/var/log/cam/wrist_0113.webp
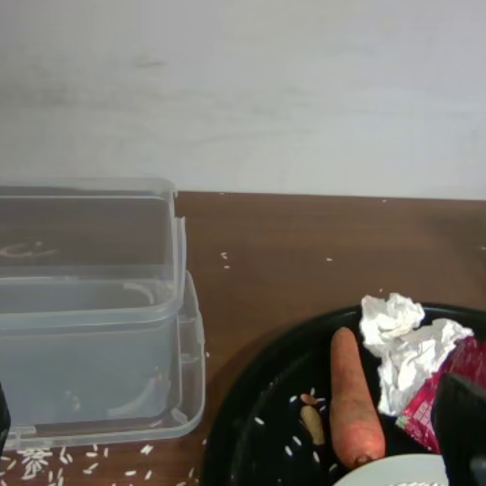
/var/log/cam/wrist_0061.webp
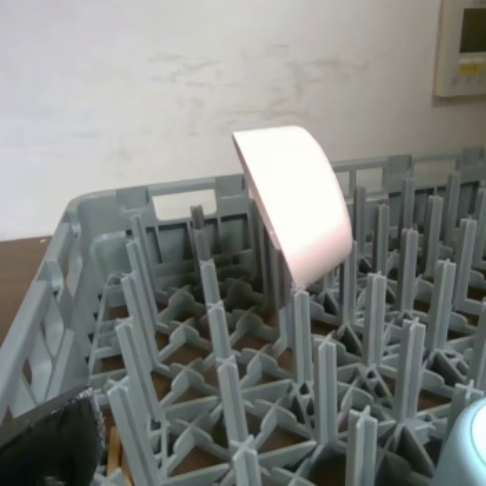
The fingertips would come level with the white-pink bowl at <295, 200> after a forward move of 7 inches.
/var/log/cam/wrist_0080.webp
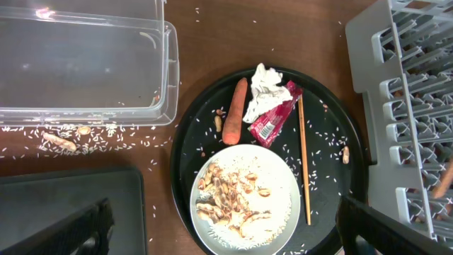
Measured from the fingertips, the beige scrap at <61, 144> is 14 inches away.
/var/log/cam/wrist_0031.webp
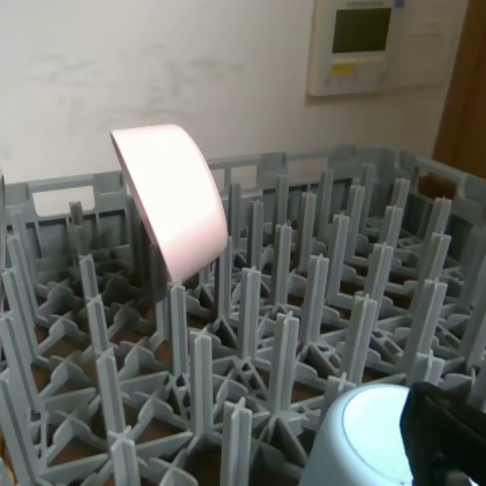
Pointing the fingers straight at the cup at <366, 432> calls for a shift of 3 inches to the right and 3 inches down.
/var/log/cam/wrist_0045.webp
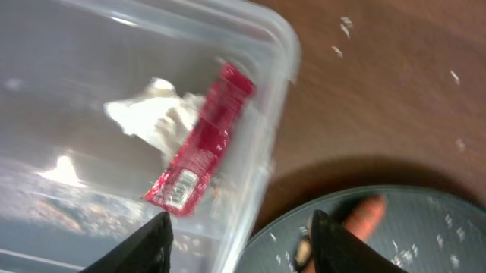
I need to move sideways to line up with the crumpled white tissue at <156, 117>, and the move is 3 inches to the left.
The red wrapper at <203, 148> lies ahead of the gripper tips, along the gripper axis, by 5 inches.
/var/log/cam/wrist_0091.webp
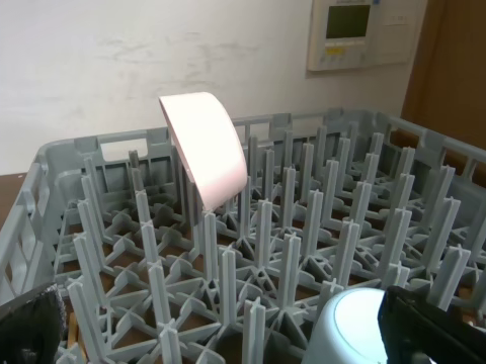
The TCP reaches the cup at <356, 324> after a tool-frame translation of 3 inches to the right, 3 inches down and 2 inches forward.
